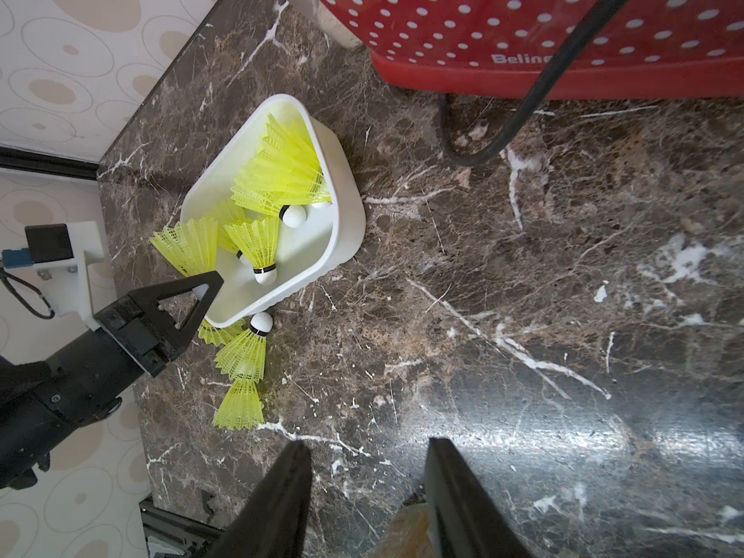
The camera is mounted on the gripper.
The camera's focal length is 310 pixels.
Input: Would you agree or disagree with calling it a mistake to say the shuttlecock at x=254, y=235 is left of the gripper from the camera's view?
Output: disagree
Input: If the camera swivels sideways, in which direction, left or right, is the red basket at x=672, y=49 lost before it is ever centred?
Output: left
